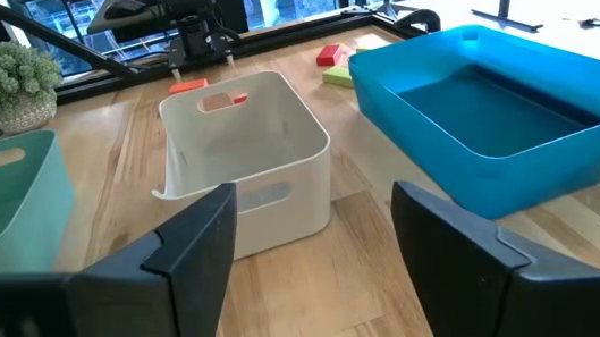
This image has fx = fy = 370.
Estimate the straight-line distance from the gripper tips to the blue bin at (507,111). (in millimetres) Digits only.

396

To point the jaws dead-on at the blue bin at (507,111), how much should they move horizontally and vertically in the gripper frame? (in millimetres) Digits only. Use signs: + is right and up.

(245, -66)

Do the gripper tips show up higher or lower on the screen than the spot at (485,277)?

higher

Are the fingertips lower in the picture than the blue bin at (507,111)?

yes

